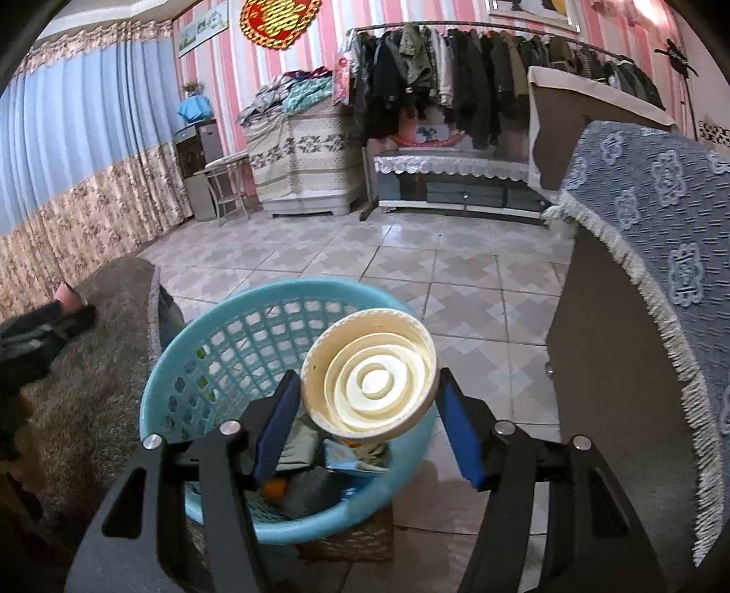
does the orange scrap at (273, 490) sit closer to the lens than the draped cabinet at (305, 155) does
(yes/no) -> Yes.
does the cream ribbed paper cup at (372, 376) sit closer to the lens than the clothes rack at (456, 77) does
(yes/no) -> Yes.
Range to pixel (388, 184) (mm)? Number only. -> 1784
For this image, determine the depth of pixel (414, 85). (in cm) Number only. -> 126.7
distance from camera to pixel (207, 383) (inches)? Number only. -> 10.2
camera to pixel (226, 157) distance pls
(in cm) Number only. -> 208.9
